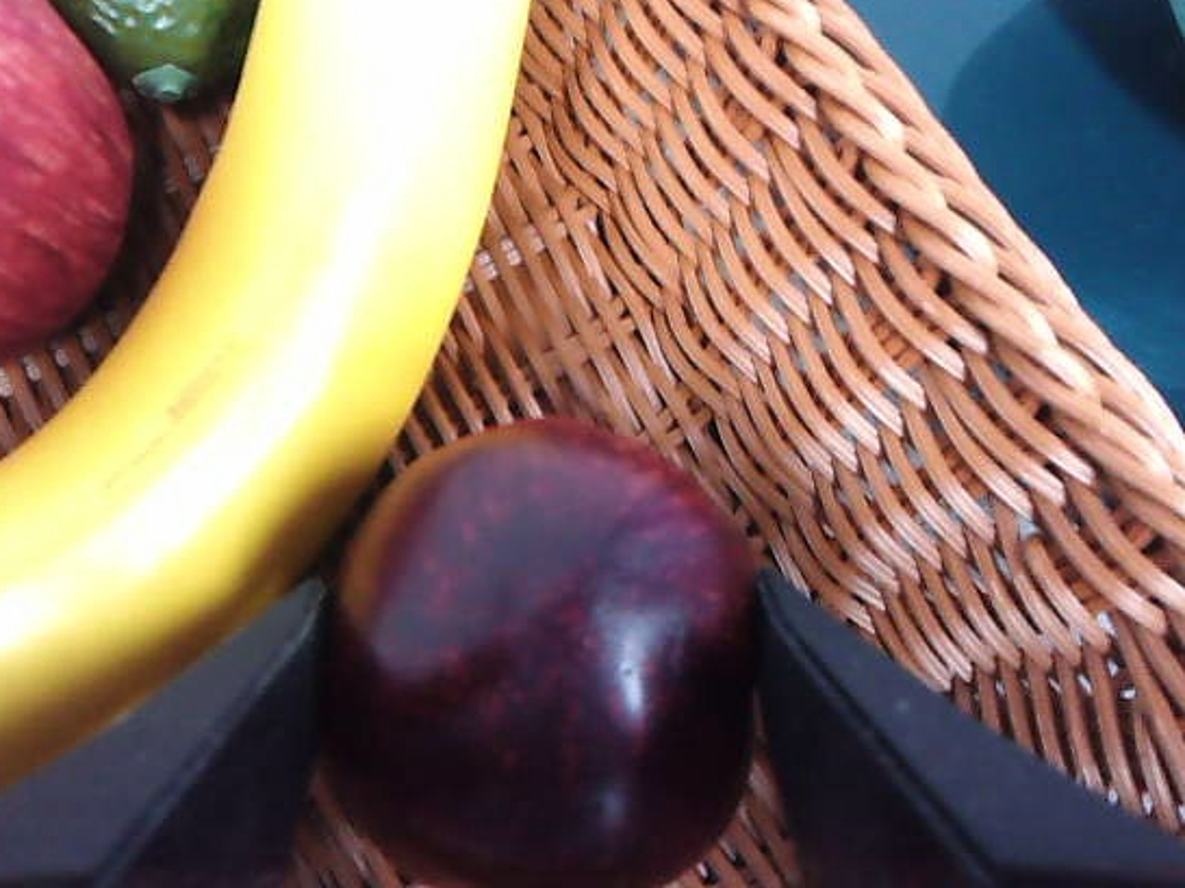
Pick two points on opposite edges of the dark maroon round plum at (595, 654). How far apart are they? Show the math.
Real size: about 4.7 cm
Opposite edges: (323, 646), (754, 660)
Size in pixels = sqrt((754 - 323)^2 + (660 - 646)^2) = 431 px
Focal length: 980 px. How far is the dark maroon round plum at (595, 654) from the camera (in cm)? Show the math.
Distance = focal length * real size / size in pixels = 980 * 4.7 / 431 = 10.7 cm
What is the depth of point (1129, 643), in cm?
12.4
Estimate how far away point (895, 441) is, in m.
0.15
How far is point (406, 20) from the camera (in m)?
0.14
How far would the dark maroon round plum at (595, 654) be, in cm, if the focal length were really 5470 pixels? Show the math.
Distance = focal length * real size / size in pixels = 5470 * 4.7 / 431 = 59.6 cm
